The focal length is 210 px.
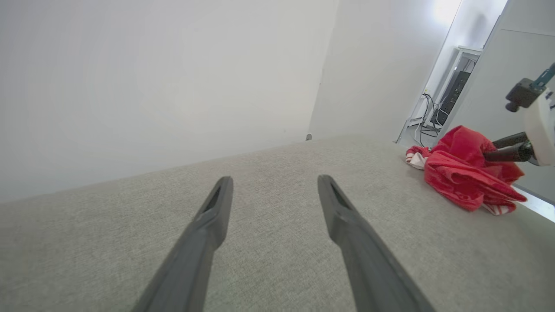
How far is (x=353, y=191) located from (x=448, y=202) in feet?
0.446

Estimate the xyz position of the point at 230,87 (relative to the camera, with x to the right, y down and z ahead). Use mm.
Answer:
(-94, -123, 444)

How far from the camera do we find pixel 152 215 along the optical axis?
20.5 centimetres

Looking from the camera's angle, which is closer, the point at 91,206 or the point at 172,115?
the point at 91,206

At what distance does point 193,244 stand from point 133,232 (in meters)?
0.163

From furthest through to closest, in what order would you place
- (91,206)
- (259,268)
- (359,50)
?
(359,50) > (91,206) > (259,268)

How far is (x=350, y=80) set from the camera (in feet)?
2.621

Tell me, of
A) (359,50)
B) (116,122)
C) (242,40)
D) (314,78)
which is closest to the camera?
(116,122)

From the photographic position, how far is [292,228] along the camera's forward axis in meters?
0.206

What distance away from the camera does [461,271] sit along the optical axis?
18.7cm

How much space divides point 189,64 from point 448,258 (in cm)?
44.6

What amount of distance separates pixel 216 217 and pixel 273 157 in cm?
26.2

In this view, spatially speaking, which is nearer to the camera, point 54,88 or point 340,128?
point 54,88

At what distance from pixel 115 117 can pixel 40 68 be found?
0.106m

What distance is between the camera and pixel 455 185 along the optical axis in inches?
11.59

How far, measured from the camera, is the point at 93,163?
1.110 ft

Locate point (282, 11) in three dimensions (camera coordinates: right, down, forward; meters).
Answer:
(0.013, -0.279, 0.435)

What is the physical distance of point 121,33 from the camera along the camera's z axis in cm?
29.6

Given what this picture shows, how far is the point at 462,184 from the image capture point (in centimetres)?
28.9

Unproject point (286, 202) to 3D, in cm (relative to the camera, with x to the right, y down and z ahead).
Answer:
(1.1, 6.3, 24.1)

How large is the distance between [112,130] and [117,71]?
9.4cm

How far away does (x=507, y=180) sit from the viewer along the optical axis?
0.290m

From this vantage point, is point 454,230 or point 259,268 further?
point 454,230
